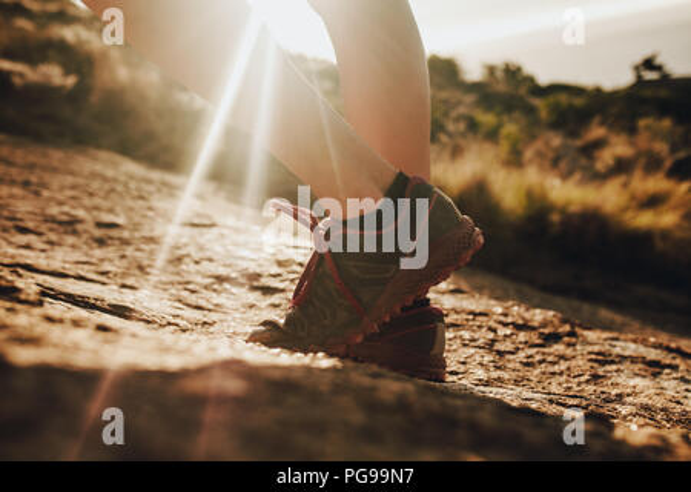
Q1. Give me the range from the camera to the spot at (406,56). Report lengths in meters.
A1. 0.605

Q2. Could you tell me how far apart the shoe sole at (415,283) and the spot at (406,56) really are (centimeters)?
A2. 28.2

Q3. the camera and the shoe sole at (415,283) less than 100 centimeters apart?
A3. yep

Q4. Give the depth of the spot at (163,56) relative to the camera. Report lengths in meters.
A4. 0.487

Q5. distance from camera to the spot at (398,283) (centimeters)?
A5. 50.8

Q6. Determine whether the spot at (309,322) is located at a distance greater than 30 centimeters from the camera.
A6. yep

